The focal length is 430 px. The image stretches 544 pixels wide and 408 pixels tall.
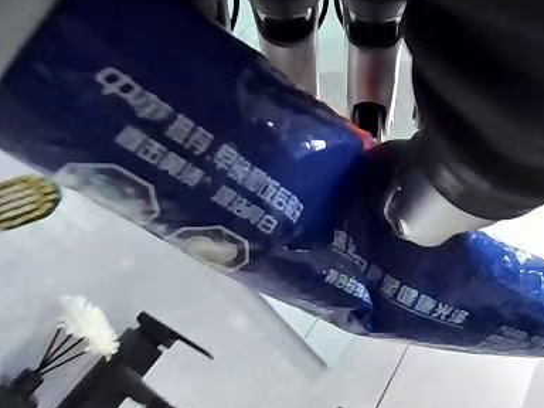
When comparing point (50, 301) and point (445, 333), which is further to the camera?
point (50, 301)

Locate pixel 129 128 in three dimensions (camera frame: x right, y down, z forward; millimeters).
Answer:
(-27, -15, 88)

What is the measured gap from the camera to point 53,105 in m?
0.082

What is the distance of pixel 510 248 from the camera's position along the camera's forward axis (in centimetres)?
11.5

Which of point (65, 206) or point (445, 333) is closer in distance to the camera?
point (445, 333)

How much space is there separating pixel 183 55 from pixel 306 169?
0.034 meters

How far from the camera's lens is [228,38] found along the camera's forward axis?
9.1cm

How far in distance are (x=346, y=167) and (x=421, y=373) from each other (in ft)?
3.030

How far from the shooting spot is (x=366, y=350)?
2.816 feet

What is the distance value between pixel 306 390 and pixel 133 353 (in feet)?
1.234

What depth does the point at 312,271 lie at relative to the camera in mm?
107

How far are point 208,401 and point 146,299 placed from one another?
181mm

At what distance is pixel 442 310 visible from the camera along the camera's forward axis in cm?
10.9

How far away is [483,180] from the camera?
71 mm

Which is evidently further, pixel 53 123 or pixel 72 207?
pixel 72 207

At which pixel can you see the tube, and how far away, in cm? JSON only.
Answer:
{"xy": [238, 191], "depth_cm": 9.7}

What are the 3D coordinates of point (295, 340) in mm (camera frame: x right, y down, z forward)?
(42, 226, 728)

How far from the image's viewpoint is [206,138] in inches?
3.67
